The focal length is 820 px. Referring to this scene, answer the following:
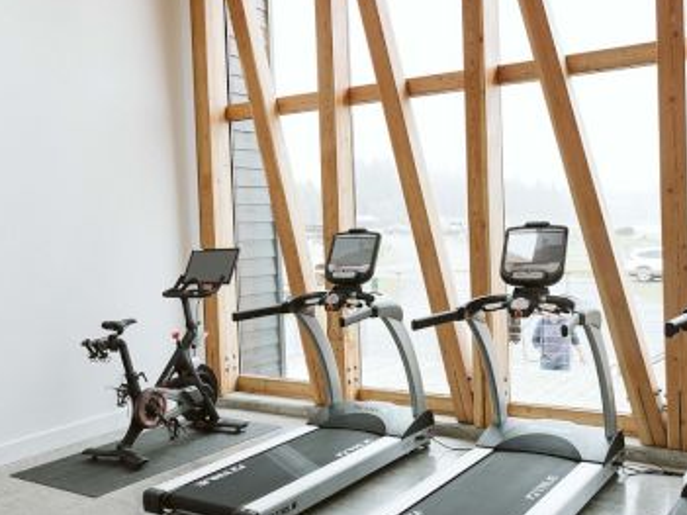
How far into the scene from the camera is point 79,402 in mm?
6129

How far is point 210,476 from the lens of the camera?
4.71m

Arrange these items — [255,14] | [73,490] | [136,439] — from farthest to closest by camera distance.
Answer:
[255,14] > [136,439] > [73,490]

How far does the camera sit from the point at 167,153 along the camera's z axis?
6.86 meters

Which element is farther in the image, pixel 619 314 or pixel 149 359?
pixel 149 359

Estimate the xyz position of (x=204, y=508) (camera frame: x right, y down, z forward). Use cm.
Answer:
(-72, 130, 429)

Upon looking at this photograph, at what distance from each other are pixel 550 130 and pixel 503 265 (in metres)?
1.33

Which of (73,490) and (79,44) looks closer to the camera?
(73,490)

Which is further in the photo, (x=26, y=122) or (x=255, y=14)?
(x=255, y=14)

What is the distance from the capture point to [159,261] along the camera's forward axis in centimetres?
680

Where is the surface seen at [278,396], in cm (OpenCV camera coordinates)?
(-55, 119, 705)

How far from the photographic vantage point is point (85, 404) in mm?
6192

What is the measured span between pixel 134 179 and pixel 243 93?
1.35m

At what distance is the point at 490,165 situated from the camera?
5.64 meters

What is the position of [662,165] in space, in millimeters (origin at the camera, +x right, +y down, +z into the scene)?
(1942, -560, 4944)

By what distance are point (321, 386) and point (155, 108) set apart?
2.65m

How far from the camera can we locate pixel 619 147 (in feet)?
17.4

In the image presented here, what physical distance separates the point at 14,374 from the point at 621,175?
4.29m

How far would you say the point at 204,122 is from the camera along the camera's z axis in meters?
6.99

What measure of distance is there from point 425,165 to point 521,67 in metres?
0.98

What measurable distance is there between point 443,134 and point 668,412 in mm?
2431

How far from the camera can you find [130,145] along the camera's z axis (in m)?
6.52

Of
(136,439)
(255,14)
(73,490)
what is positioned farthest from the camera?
(255,14)
